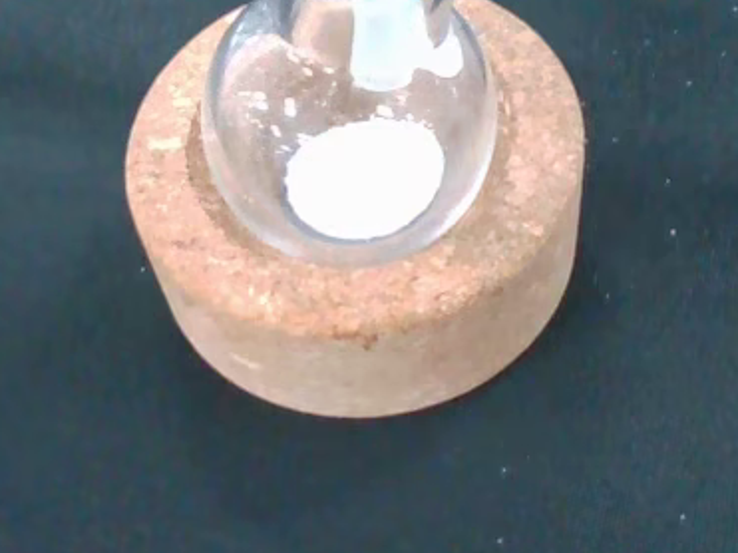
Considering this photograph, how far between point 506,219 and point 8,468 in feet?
0.316

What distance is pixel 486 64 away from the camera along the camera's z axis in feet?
0.661

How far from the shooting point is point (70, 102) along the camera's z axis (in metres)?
0.257

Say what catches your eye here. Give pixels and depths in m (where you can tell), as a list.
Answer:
- cork ring (351,311)
- small round-bottom flask (351,104): 0.188 m

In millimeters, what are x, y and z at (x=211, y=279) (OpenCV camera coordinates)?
(-25, 0, 195)

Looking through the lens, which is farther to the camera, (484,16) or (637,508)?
(484,16)

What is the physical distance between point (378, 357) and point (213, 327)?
0.094 ft

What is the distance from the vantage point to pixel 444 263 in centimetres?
19.3

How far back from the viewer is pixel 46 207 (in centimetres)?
24.2

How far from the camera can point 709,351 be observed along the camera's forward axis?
213mm

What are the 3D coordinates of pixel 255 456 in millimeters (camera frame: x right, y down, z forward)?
(-20, 31, 208)

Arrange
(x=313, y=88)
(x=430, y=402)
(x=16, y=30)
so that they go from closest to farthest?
(x=313, y=88) < (x=430, y=402) < (x=16, y=30)

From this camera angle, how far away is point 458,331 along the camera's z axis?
0.639 ft

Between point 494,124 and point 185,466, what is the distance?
78 millimetres

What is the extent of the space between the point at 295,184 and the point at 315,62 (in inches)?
0.77

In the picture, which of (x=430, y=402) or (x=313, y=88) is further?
(x=430, y=402)

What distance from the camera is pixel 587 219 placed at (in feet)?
0.756

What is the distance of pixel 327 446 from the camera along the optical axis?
20.8cm
